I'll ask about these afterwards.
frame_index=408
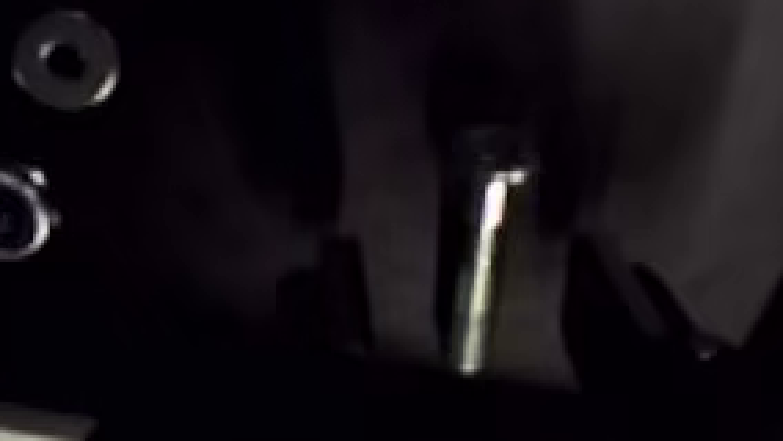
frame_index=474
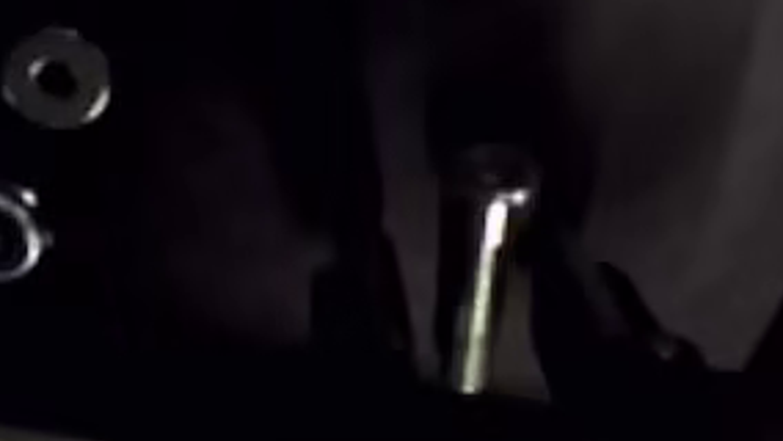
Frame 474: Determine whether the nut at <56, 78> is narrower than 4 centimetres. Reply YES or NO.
YES
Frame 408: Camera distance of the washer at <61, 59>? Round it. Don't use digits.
seventeen centimetres
